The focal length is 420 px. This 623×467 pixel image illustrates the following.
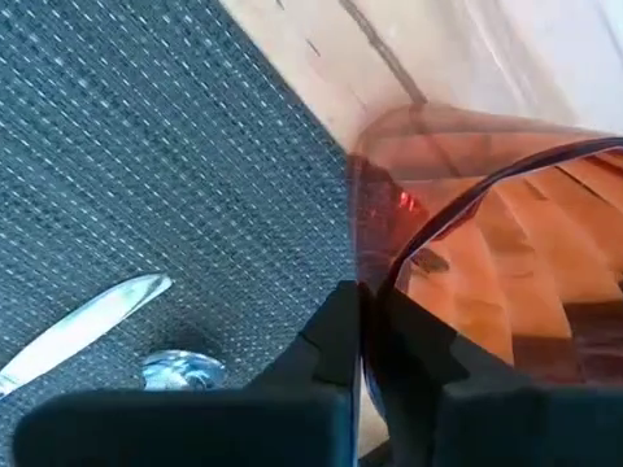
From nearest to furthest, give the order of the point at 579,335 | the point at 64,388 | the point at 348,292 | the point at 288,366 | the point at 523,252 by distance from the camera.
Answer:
the point at 288,366
the point at 348,292
the point at 579,335
the point at 523,252
the point at 64,388

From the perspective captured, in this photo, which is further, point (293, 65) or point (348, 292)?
point (293, 65)

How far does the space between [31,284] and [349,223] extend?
16.5cm

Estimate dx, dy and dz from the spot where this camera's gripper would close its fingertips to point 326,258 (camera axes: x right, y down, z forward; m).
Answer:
(-0.006, -0.005, 0.117)

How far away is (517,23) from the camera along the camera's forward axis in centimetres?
17.7

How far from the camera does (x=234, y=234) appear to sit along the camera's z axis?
21.4 centimetres

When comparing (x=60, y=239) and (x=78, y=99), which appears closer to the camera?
(x=78, y=99)

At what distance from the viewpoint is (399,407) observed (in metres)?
0.075

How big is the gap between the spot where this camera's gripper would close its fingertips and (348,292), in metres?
0.013

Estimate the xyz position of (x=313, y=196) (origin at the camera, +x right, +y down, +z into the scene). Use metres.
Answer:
(0.001, -0.018, 0.208)

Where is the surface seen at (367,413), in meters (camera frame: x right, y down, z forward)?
(0.040, 0.125, 0.292)

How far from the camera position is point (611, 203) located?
136mm

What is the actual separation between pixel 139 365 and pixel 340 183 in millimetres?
160

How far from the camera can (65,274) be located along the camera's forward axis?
0.216 meters

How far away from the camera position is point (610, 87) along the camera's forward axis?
194mm

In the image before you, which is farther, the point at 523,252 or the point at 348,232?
the point at 348,232

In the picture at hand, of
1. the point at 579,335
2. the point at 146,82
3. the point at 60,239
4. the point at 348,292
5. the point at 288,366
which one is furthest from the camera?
the point at 60,239

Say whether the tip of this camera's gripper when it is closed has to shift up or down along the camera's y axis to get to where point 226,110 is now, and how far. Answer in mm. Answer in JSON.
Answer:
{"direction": "up", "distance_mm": 72}

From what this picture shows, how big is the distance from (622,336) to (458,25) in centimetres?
13.4

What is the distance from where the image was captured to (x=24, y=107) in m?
0.176

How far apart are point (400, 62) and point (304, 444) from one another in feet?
0.581

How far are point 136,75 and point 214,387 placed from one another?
6.84 inches

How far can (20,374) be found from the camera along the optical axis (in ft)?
0.794

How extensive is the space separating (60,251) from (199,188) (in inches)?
3.03

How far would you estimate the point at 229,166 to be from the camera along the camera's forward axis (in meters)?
0.197

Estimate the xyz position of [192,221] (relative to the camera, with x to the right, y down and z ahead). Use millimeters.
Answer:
(-58, -6, 209)

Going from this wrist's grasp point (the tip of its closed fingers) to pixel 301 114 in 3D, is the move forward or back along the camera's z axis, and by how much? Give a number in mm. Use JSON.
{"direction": "forward", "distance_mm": 79}
